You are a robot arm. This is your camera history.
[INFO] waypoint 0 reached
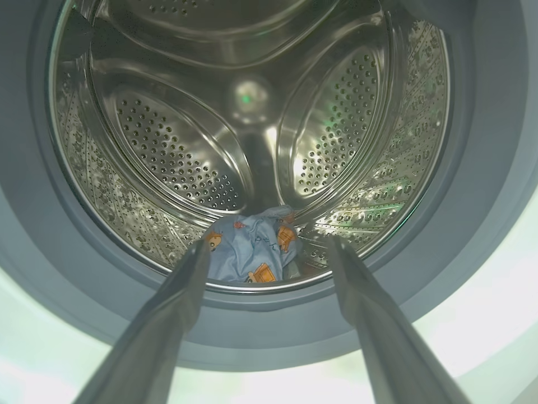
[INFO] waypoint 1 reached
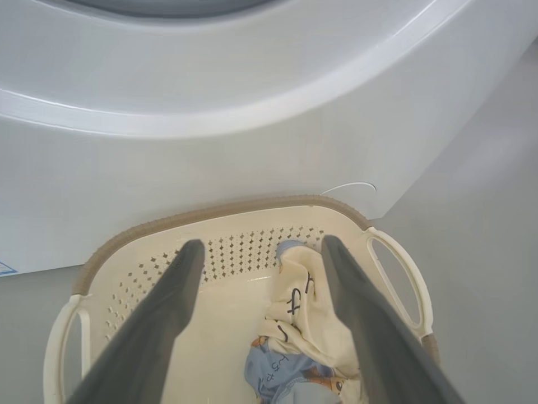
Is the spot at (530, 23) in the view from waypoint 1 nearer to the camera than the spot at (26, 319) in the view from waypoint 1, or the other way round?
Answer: spot at (530, 23) in the view from waypoint 1
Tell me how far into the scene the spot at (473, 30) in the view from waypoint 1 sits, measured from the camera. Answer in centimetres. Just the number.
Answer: 19.4
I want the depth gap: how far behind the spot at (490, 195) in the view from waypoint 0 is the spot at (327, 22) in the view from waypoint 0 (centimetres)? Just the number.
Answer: 23.2
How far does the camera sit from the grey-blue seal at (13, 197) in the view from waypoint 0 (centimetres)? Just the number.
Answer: 13.4
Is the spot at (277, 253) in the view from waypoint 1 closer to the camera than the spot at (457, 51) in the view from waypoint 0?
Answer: no
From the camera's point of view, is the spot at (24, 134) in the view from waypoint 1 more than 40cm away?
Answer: no
